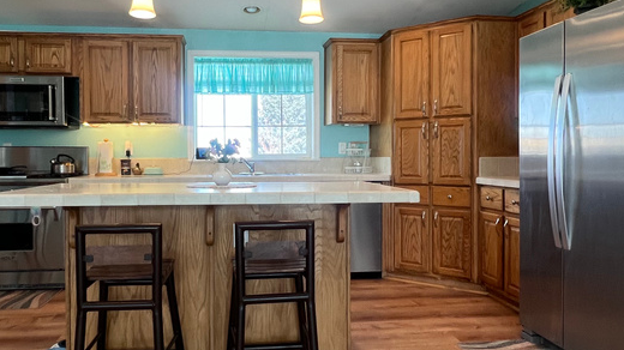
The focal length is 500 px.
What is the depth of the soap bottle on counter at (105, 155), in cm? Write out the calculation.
Edges: (105, 138), (105, 175)
Physical size ≈ 36.0 cm
Apparent size = 175 − 138 = 37 px
Depth = focal length × physical size ÷ apparent size = 500 × 36.0 ÷ 37 = 486.5 cm
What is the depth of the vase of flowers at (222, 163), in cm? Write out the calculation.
Edges: (228, 139), (228, 184)
Physical size ≈ 24.4 cm
Apparent size = 184 − 139 = 45 px
Depth = focal length × physical size ÷ apparent size = 500 × 24.4 ÷ 45 = 271.1 cm
